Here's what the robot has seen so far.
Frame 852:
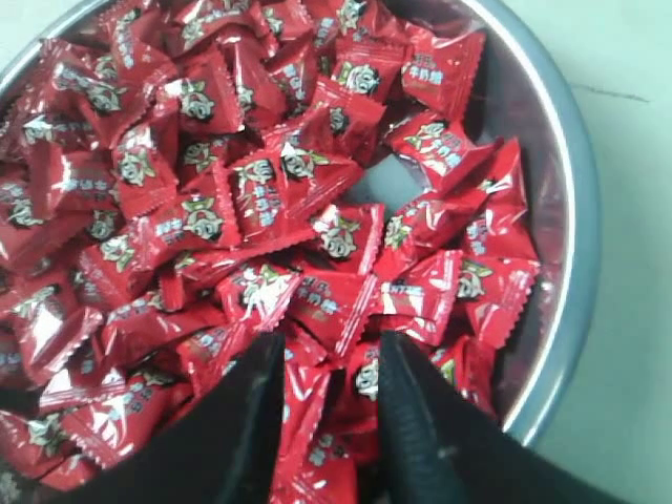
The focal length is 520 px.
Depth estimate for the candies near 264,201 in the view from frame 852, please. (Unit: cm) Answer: 17.7 centimeters.
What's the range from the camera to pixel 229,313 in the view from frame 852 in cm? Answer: 17.1 centimeters.
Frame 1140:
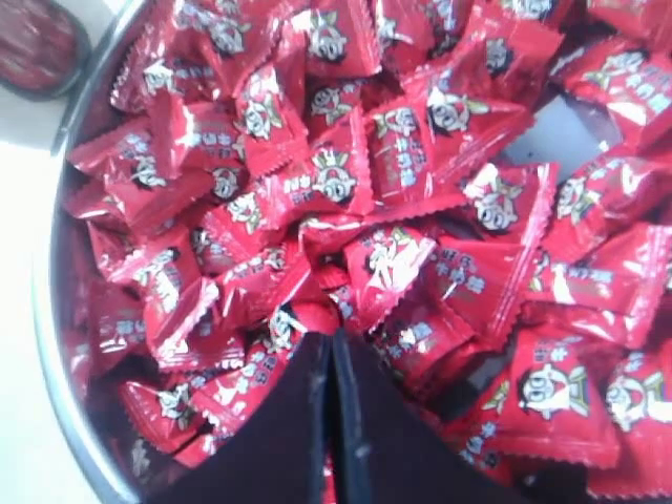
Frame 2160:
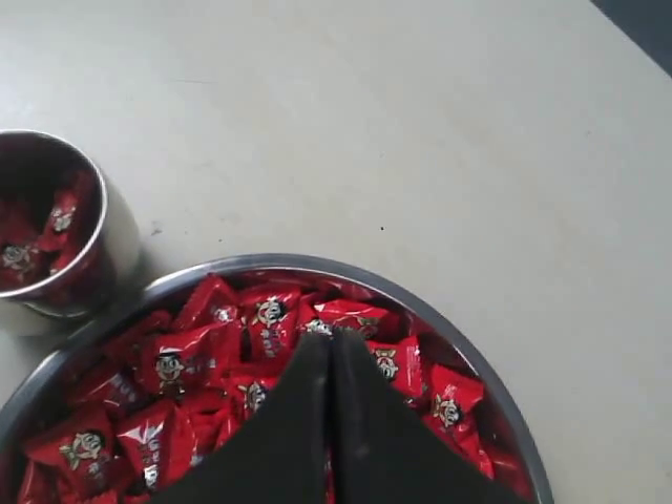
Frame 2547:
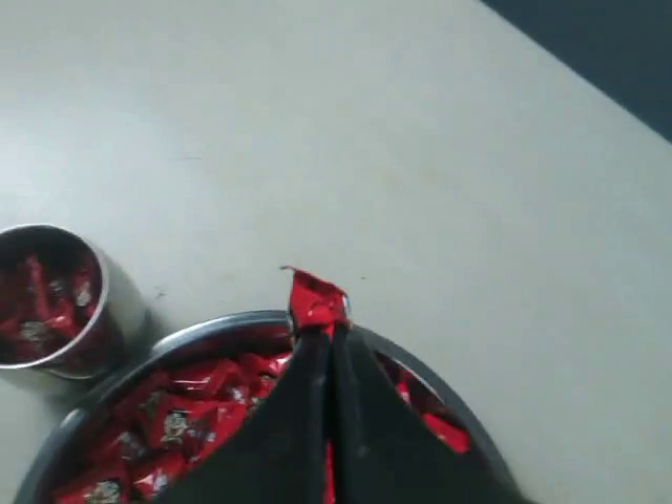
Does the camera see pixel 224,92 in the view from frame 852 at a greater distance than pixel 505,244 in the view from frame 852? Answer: Yes.
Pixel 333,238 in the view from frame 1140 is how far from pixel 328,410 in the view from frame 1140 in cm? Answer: 7.1 centimeters.
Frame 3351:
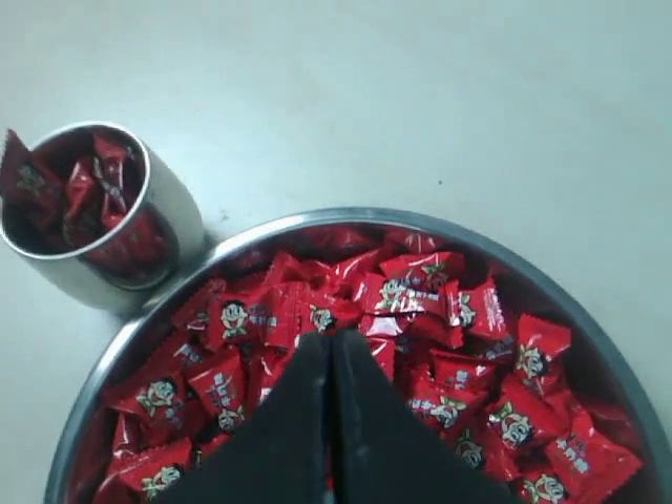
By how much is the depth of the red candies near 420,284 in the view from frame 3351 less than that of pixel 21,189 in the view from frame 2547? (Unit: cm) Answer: 9.4 centimeters.
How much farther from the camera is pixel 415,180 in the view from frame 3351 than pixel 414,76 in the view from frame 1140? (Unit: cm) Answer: 12.3 centimeters.
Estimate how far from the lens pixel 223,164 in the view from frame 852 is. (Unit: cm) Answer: 17.9 centimeters.
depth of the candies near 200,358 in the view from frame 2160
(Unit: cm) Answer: 22.2 centimeters.
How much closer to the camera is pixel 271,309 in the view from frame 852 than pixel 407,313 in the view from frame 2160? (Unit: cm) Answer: 8.5 centimeters.
